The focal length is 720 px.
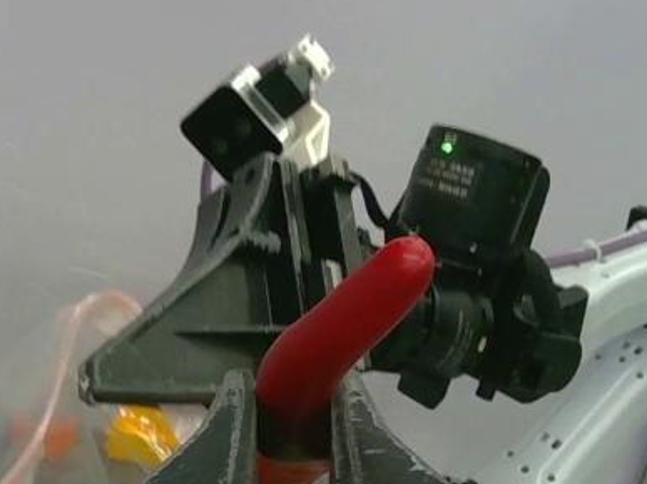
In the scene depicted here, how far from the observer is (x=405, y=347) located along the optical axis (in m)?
0.324

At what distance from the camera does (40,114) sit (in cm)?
75.5

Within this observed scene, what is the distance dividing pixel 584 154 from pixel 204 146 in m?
0.500

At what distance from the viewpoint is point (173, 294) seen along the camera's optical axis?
250 millimetres

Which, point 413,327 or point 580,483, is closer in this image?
point 413,327

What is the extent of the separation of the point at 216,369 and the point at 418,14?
1.803 ft

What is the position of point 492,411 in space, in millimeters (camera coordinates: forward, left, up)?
(809, -190, -192)

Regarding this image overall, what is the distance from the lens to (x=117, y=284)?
0.784 metres

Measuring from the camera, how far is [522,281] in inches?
14.30

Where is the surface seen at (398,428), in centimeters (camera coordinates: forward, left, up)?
(81.3, -8.5, -21.3)

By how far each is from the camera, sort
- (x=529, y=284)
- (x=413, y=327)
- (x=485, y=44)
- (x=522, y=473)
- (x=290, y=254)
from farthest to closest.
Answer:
(x=485, y=44) → (x=522, y=473) → (x=529, y=284) → (x=413, y=327) → (x=290, y=254)

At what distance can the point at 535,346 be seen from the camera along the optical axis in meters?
0.364

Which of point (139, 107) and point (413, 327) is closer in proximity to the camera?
point (413, 327)

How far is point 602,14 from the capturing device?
70.5 cm

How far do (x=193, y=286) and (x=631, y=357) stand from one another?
0.397 meters

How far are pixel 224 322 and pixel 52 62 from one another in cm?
57.9

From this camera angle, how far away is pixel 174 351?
0.242 meters

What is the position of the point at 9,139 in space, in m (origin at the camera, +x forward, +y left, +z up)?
(0.762, 0.331, 0.107)

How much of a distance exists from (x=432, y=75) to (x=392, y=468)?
0.669 metres

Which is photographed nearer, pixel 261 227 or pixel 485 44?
pixel 261 227

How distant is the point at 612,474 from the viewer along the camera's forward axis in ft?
2.623

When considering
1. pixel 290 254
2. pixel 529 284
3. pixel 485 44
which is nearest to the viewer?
pixel 290 254

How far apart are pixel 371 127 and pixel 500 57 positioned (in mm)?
140
